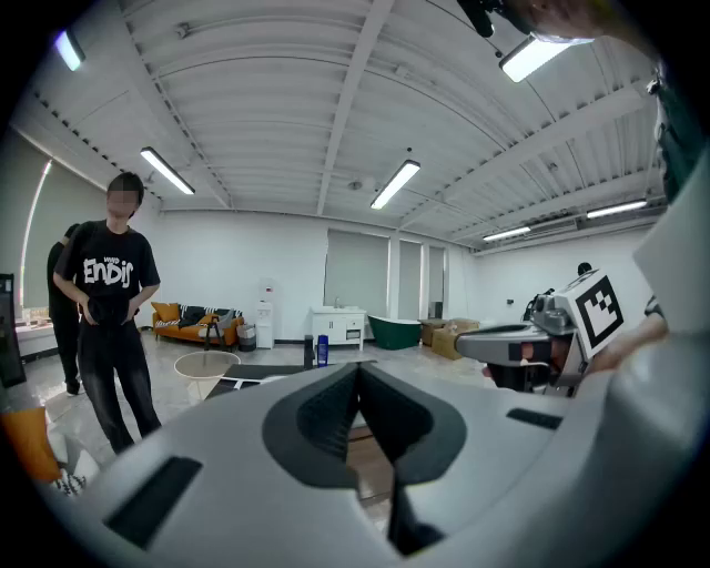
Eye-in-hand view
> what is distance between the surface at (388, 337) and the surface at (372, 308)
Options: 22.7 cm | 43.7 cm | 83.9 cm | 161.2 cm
83.9 cm
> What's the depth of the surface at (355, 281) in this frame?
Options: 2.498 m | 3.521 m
3.521 m
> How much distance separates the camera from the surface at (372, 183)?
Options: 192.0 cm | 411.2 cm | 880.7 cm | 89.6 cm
192.0 cm
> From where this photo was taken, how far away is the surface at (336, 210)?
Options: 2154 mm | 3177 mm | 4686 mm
3177 mm
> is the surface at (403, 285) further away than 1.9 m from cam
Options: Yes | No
Yes
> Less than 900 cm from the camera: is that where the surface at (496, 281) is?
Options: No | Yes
Yes
